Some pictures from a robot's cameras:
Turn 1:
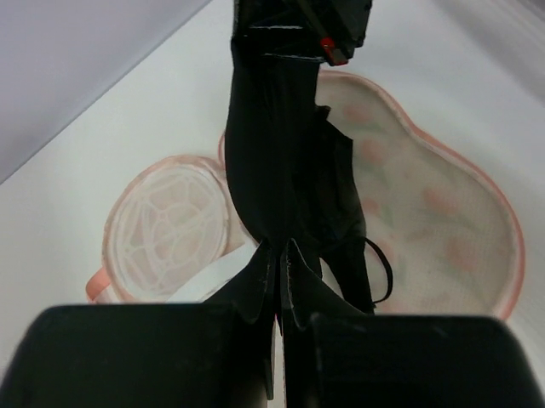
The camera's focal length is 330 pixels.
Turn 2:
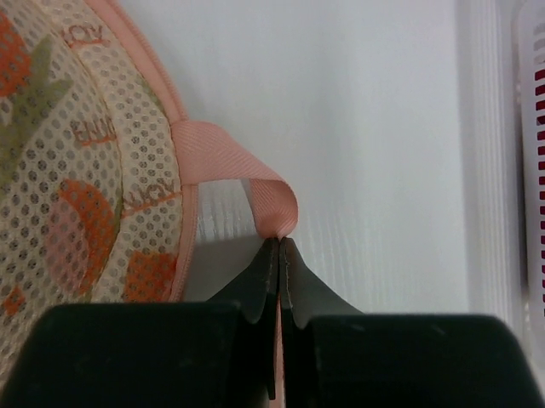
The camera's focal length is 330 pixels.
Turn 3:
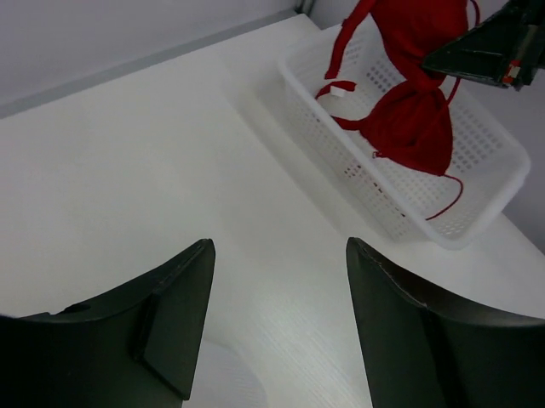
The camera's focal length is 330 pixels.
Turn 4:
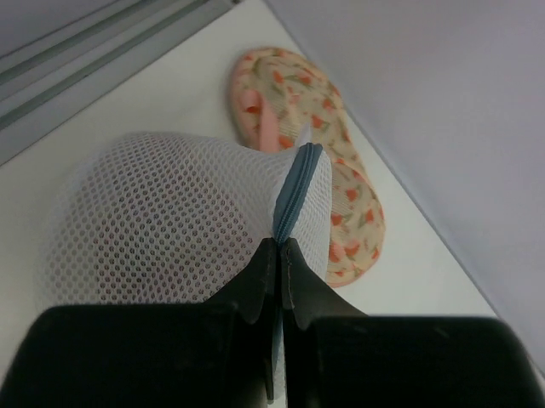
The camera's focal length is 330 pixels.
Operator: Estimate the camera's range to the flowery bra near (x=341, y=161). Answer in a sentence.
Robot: It's about 0.427 meters away.
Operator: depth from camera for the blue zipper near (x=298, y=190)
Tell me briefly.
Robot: Looks like 0.153 meters.
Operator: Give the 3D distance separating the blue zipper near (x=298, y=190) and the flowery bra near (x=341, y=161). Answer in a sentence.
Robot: They're about 0.288 meters apart.
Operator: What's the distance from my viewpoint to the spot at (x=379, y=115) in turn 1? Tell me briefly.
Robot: 0.323 meters, roughly.
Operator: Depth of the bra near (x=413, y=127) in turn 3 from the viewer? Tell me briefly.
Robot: Roughly 0.416 meters from the viewpoint.
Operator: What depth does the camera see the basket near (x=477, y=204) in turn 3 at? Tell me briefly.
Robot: Roughly 0.463 meters.
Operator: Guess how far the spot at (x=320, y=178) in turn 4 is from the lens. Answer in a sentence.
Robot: The depth is 0.169 meters.
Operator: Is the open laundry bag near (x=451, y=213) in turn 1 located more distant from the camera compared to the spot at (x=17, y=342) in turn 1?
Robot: no
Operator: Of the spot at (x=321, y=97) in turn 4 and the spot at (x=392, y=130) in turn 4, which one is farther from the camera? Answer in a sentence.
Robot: That would be the spot at (x=392, y=130) in turn 4.
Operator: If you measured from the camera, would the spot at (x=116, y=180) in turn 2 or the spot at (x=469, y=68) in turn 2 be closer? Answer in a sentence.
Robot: Pretty sure it's the spot at (x=116, y=180) in turn 2.
